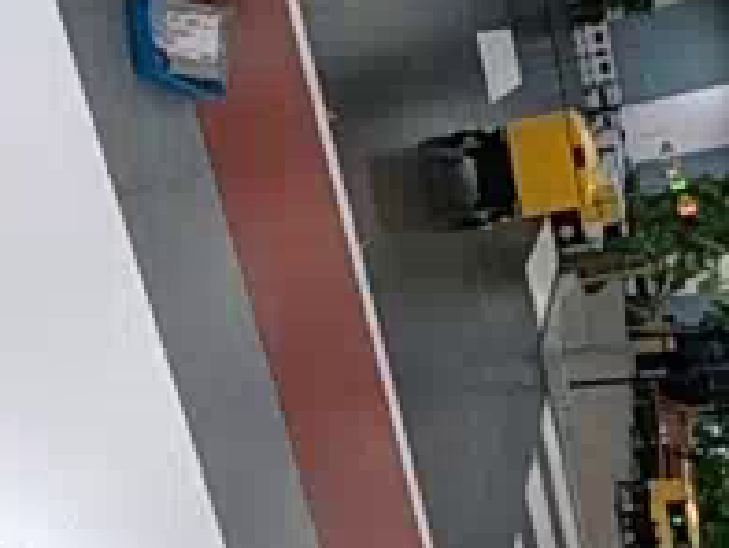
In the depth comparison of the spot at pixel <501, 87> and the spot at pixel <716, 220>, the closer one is the spot at pixel <501, 87>.
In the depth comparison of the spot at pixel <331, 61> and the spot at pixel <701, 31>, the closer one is the spot at pixel <331, 61>.
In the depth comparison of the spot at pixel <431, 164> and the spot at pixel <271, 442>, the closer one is the spot at pixel <271, 442>.
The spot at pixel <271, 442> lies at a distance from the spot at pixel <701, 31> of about 13.64 m.
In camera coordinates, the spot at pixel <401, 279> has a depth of 3.57 m.
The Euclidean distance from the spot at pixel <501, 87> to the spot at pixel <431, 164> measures 2.78 m.
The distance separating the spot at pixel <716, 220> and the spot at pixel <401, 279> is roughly 6.28 m.
